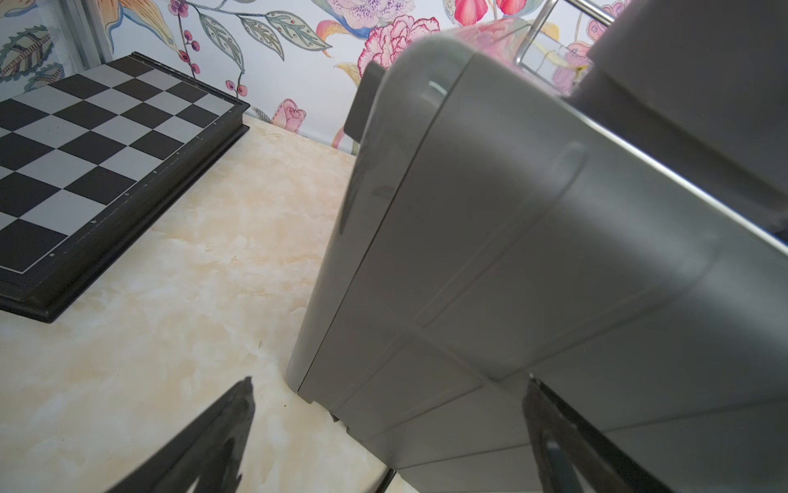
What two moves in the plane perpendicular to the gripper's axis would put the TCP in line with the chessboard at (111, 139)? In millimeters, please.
Move 286mm left and 47mm up.
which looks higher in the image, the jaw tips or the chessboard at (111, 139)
The chessboard at (111, 139) is higher in the image.
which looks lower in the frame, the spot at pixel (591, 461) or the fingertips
The spot at pixel (591, 461) is lower in the frame.
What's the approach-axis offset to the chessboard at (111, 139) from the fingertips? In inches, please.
Roughly 9.2in.
